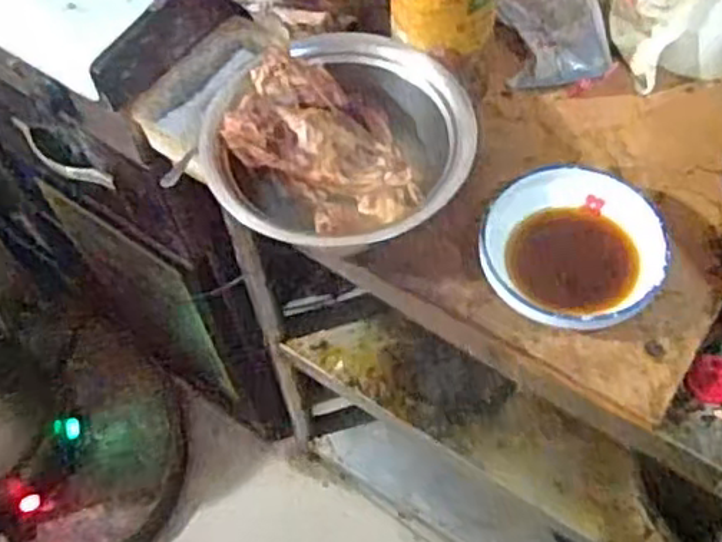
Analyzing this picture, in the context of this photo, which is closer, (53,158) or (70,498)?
(53,158)

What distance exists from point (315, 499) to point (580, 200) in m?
0.94

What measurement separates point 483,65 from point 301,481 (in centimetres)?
93.7

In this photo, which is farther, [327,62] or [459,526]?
[459,526]

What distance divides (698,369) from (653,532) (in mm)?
341

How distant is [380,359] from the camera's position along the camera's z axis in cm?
118.2

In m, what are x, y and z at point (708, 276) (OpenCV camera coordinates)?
(0.314, 0.005, 0.792)

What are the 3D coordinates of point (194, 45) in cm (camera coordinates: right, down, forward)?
(-17.3, -23.3, 90.1)

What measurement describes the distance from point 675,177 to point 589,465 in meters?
0.40

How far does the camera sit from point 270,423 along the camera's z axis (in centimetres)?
148.7

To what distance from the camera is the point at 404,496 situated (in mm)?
1464

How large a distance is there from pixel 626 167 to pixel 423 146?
0.20 m

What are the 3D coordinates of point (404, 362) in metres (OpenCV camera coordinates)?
(0.059, 0.122, 1.173)

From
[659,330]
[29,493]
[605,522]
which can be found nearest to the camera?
[659,330]

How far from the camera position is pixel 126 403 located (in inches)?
61.42

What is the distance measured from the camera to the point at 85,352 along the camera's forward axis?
1.54 m

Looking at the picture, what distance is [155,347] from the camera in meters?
1.58

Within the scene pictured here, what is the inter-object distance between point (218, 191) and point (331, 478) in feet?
2.98

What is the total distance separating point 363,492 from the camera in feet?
5.03

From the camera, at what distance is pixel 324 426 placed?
1501 mm

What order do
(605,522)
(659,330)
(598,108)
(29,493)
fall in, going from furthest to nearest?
(29,493) → (605,522) → (598,108) → (659,330)

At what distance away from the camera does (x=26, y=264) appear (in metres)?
1.50

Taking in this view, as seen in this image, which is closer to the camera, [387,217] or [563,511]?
[387,217]
